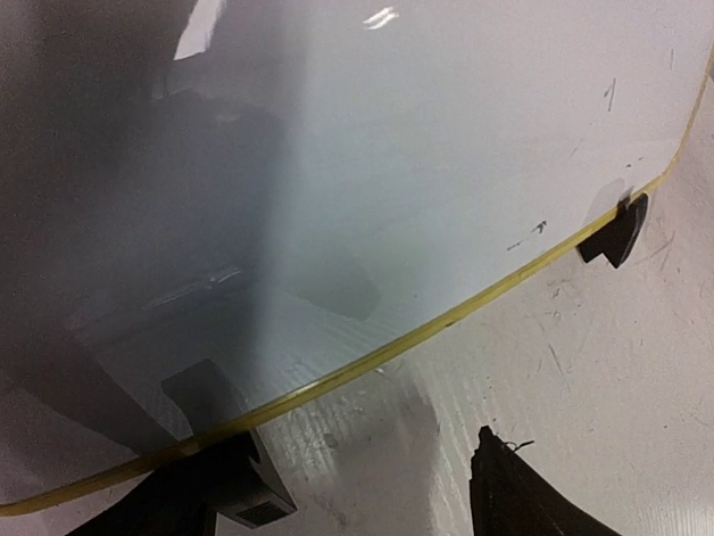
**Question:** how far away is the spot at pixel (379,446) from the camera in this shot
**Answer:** around 109 millimeters

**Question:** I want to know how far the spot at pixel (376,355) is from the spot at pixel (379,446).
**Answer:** around 31 millimeters

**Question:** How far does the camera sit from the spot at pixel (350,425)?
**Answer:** around 109 millimeters

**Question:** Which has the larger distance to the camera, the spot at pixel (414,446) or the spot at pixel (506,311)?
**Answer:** the spot at pixel (506,311)

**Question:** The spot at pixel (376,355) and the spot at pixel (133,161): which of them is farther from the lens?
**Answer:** the spot at pixel (376,355)

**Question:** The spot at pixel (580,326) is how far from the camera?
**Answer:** around 141 millimeters

